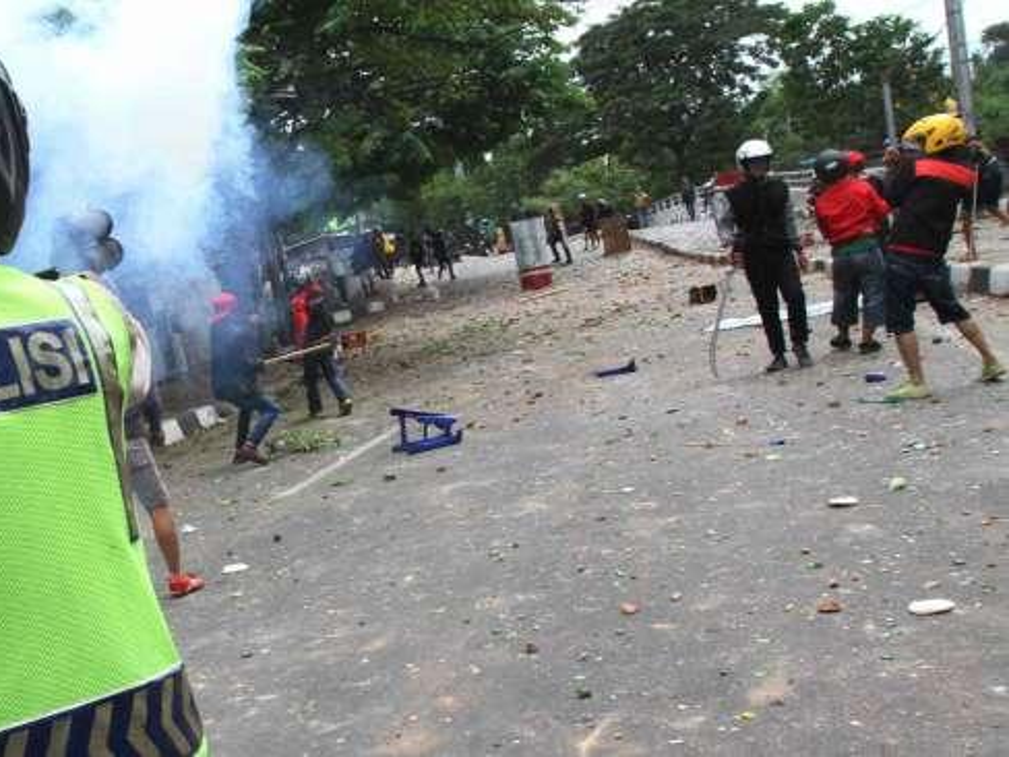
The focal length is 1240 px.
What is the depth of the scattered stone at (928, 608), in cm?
448.0
